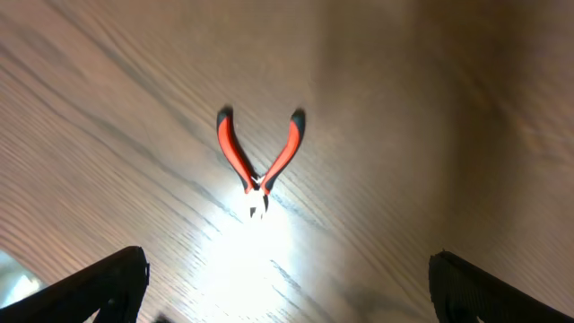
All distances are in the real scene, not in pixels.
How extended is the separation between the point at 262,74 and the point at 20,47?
0.25 meters

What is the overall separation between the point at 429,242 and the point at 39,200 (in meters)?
0.41

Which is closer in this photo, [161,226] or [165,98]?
[165,98]

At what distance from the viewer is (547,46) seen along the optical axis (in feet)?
0.82

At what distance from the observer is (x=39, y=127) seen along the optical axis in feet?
0.99

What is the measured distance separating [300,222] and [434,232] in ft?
0.43

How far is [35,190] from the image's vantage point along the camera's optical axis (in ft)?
1.02

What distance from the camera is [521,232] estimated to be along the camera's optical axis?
27.4 centimetres

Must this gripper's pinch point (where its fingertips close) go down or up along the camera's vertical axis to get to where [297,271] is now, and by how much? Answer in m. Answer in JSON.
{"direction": "down", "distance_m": 0.079}

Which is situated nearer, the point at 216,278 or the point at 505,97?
the point at 505,97

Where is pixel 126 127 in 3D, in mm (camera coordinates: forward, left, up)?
(292, 164, 35)

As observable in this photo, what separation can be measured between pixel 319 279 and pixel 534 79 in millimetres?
271

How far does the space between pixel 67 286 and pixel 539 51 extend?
34.8 centimetres

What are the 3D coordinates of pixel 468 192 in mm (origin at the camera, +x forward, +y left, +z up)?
(272, -169, -29)

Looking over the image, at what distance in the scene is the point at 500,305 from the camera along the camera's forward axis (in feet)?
0.21

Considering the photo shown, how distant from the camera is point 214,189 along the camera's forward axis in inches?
11.57

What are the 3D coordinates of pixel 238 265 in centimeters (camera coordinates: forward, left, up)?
(30.4, 5.3, -10.8)

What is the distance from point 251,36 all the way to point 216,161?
4.87 inches

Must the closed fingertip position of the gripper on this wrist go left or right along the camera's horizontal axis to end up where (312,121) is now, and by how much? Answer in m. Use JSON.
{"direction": "right", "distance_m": 0.023}

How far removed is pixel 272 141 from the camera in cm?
28.1

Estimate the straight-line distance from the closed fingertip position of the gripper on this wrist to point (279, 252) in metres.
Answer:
0.21

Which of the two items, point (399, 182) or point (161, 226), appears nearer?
point (399, 182)

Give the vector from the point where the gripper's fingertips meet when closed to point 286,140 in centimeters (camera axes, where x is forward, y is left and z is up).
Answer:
(18.4, 0.1, 5.4)

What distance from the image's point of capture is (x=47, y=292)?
6.3 centimetres

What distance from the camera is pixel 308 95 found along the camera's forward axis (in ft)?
0.89
